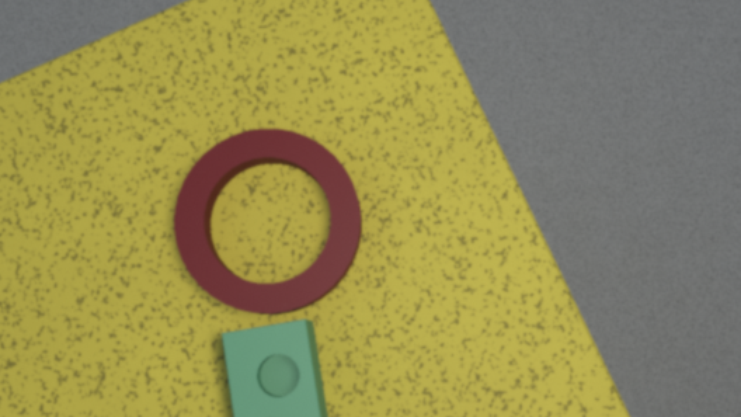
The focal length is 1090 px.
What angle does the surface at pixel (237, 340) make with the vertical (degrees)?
90
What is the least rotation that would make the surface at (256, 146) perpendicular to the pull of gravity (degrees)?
0
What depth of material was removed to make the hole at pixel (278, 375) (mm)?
14
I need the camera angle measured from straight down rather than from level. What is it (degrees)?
8
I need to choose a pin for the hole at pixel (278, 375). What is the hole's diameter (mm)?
24
